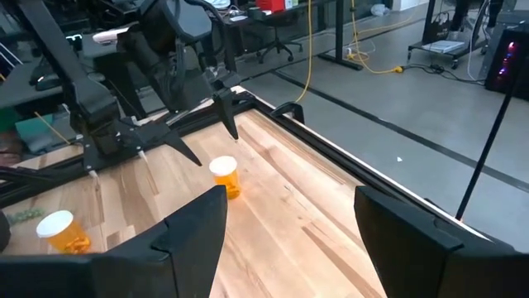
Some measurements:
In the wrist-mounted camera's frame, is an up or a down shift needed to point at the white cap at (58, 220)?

Down

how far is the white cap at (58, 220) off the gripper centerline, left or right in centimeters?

Left by 32.6 centimeters

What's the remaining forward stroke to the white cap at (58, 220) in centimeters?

Roughly 23.6 centimeters

